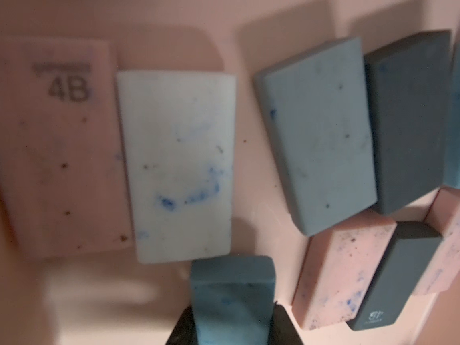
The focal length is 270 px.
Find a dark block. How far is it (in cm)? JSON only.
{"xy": [414, 241], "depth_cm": 9.4}
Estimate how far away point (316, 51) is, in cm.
6.0
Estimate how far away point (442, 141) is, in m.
0.076
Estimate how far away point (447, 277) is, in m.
0.114
